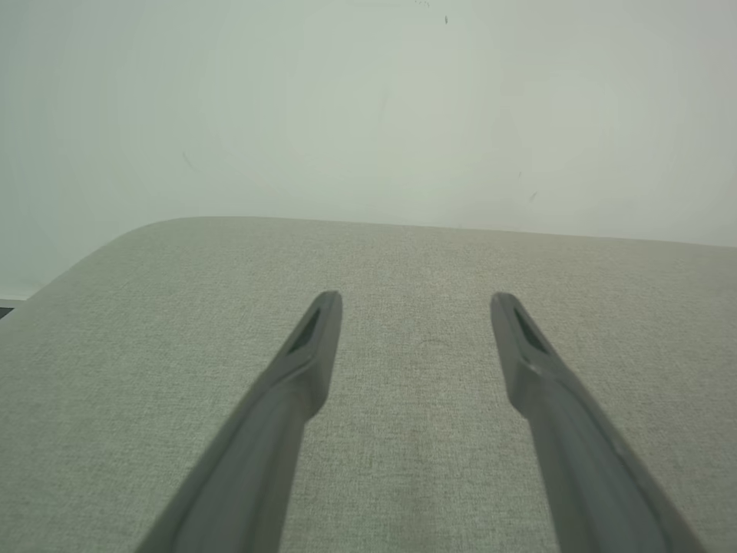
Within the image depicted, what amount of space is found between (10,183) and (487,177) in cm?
83.4

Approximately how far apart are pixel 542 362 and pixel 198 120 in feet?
2.213

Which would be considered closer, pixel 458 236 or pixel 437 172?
pixel 458 236

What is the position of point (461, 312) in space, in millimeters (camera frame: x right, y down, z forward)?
(77, 29, 298)

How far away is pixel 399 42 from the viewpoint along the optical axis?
545 millimetres

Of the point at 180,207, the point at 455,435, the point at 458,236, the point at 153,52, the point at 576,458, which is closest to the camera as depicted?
the point at 576,458

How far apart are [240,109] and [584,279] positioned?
21.73 inches

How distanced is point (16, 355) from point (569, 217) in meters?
0.742

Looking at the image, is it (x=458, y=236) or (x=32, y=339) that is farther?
(x=458, y=236)

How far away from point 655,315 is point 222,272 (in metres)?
0.392

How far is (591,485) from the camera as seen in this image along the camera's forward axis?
2.19 inches

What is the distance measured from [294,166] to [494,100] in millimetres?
339

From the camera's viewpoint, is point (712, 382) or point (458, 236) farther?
point (458, 236)

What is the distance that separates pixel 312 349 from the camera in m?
0.086

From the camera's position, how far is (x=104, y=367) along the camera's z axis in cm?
25.8

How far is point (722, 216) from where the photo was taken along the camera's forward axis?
0.624 metres

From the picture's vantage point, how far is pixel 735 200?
1.994ft

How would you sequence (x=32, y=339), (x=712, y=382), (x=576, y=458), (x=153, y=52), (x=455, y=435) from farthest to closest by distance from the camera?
(x=153, y=52), (x=32, y=339), (x=712, y=382), (x=455, y=435), (x=576, y=458)

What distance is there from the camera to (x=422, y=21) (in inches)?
20.88

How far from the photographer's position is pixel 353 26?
0.541 m

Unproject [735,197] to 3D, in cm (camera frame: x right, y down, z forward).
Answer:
(67.4, -14.7, 60.5)

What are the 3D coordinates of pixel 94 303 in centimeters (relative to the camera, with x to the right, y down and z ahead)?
(-22.8, 2.3, 32.5)

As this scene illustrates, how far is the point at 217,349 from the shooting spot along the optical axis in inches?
10.57
